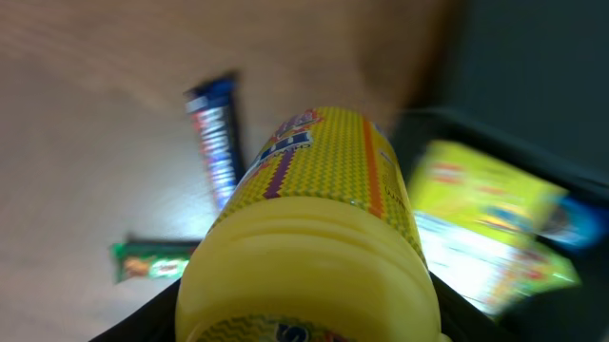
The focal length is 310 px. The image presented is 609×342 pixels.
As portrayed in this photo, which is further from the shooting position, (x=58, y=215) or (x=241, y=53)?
(x=58, y=215)

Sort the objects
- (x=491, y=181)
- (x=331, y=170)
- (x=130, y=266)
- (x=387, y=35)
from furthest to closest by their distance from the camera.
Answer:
(x=130, y=266) → (x=387, y=35) → (x=491, y=181) → (x=331, y=170)

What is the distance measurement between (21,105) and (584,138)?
438mm

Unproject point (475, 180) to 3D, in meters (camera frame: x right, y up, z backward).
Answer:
(0.103, -0.006, -0.188)

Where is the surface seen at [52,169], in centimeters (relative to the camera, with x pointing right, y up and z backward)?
(-23.2, 0.1, -27.9)

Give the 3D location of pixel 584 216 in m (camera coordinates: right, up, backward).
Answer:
(0.219, -0.036, -0.241)

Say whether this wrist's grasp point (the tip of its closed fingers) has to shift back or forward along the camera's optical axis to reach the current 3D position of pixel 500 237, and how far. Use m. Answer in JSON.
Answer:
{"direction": "forward", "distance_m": 0.103}

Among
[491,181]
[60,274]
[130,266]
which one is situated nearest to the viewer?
[491,181]

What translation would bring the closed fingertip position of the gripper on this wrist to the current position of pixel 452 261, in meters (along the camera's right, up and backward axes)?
(0.097, -0.026, -0.107)

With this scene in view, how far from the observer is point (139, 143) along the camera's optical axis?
0.899 feet

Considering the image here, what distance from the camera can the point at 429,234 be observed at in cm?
19.8

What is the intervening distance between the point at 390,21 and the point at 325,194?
0.769 ft

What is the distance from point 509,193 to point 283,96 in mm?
182

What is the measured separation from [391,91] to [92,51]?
0.26 meters

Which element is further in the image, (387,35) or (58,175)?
(58,175)

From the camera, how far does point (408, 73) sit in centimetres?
26.2

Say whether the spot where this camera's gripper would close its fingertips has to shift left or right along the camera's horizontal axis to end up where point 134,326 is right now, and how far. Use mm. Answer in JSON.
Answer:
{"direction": "left", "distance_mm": 32}

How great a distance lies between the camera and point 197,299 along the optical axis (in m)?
0.06

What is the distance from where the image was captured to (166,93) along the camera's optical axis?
0.870 ft

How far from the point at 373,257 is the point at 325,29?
0.769 feet

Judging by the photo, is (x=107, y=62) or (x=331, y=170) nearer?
(x=331, y=170)

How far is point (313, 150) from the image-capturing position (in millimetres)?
86

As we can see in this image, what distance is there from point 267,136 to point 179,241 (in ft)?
0.44

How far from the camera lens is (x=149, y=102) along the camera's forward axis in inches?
10.50

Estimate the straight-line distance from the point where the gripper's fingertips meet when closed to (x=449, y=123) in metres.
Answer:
0.15

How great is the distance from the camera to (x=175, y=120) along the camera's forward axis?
270mm

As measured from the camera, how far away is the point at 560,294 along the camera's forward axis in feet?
0.89
